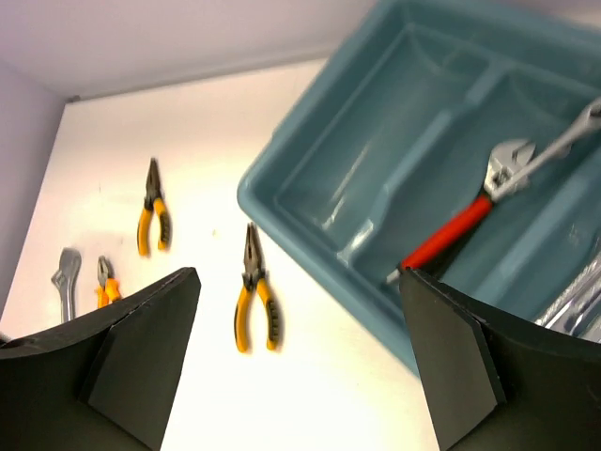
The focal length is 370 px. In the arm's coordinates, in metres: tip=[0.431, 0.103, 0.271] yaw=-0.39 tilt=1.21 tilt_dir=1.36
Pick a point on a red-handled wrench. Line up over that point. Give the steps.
Red-handled wrench: pixel (455, 233)
Where the gripper would land: (411, 316)
Offset right in the image ≈ 0.053 m
Offset up in the image ≈ 0.074 m
Image right, in the arm's axes = (cos(yaw), sin(yaw)) = (cos(-0.39), sin(-0.39)) = (0.925, -0.380)
Image up, in the arm's axes = (-sin(yaw), cos(yaw)) = (0.380, 0.925)
Move = offset right × image right + offset up × image up = 0.053 × (0.925, -0.380) + 0.074 × (0.380, 0.925) = (0.077, 0.048) m
New position = tip + move = (0.431, 0.103) + (0.077, 0.048) = (0.508, 0.151) m
Length of the move = √(0.077² + 0.048²) = 0.091 m
Lined up before the move (within 0.02 m)? 0.091 ≥ 0.02, so no
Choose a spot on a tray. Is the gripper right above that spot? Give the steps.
Tray: pixel (376, 178)
Where the gripper would land: (411, 316)
Offset right in the image ≈ -0.022 m
Offset up in the image ≈ 0.152 m
Image right, in the arm's axes = (cos(yaw), sin(yaw)) = (cos(-0.39), sin(-0.39)) = (0.925, -0.380)
Image up, in the arm's axes = (-sin(yaw), cos(yaw)) = (0.380, 0.925)
Move = offset right × image right + offset up × image up = -0.022 × (0.925, -0.380) + 0.152 × (0.380, 0.925) = (0.037, 0.149) m
New position = tip + move = (0.431, 0.103) + (0.037, 0.149) = (0.468, 0.252) m
Length of the move = √(0.037² + 0.149²) = 0.154 m
Lined up (within 0.02 m)? 0.154 ≥ 0.02, so no
